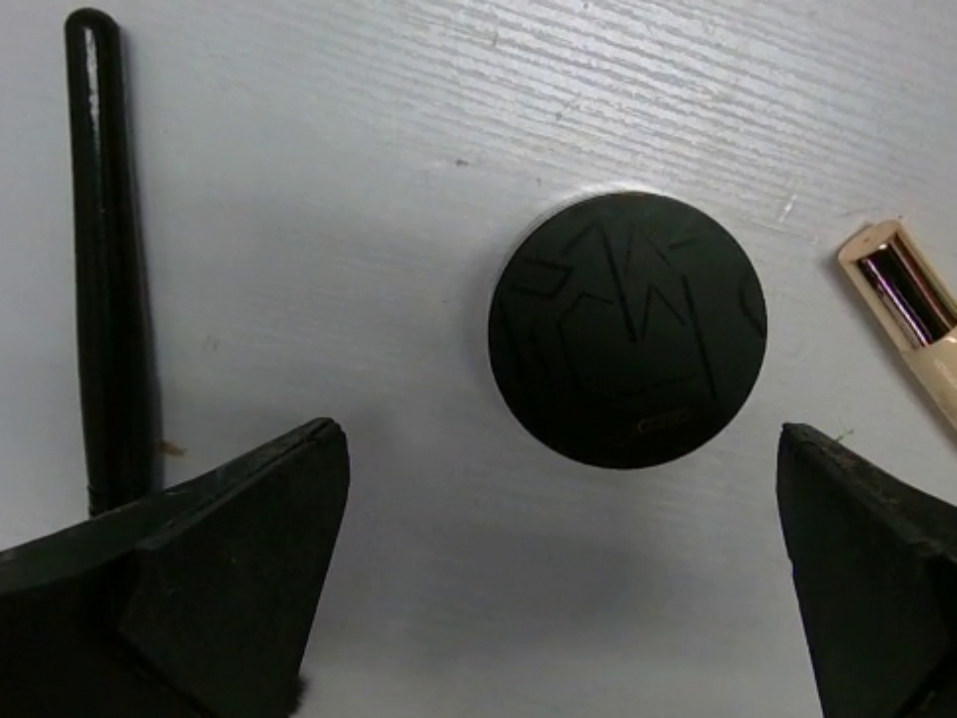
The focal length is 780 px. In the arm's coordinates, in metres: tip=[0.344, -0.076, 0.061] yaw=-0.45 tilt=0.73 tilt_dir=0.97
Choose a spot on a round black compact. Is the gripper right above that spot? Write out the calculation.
Round black compact: pixel (629, 327)
Spot straight below the gripper: (548, 412)
Error right in the image ≈ 0.017 m
Error up in the image ≈ 0.019 m
Image right, in the arm's axes = (cos(yaw), sin(yaw)) = (cos(-0.45), sin(-0.45)) = (0.900, -0.435)
Image up, in the arm's axes = (-sin(yaw), cos(yaw)) = (0.435, 0.900)
Move = error right × image right + error up × image up = 0.017 × (0.900, -0.435) + 0.019 × (0.435, 0.900) = (0.024, 0.010) m
Target = tip + move = (0.344, -0.076) + (0.024, 0.010) = (0.368, -0.066) m
Length of the move = √(0.024² + 0.010²) = 0.026 m
Lined up (within 0.02 m)? 0.026 ≥ 0.02, so no
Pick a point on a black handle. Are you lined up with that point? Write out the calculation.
Black handle: pixel (101, 246)
Spot straight below the gripper: (548, 412)
Error right in the image ≈ -0.100 m
Error up in the image ≈ 0.036 m
Image right, in the arm's axes = (cos(yaw), sin(yaw)) = (cos(-0.45), sin(-0.45)) = (0.900, -0.435)
Image up, in the arm's axes = (-sin(yaw), cos(yaw)) = (0.435, 0.900)
Move = error right × image right + error up × image up = -0.100 × (0.900, -0.435) + 0.036 × (0.435, 0.900) = (-0.074, 0.076) m
Target = tip + move = (0.344, -0.076) + (-0.074, 0.076) = (0.270, 0.000) m
Length of the move = √((-0.074)² + 0.076²) = 0.106 m
Lined up (within 0.02 m)? 0.106 ≥ 0.02, so no
